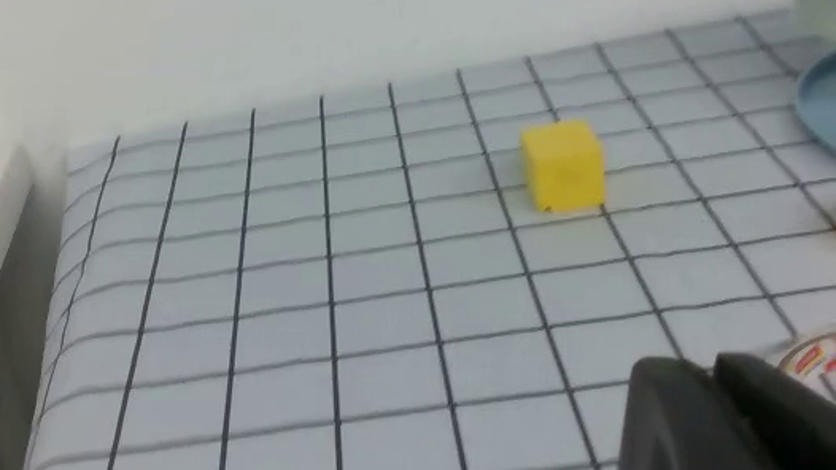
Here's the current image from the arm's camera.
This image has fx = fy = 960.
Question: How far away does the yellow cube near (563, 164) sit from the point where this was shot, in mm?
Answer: About 498 millimeters from the camera.

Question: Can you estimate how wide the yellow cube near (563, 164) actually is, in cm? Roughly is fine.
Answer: The yellow cube near (563, 164): about 4 centimeters.

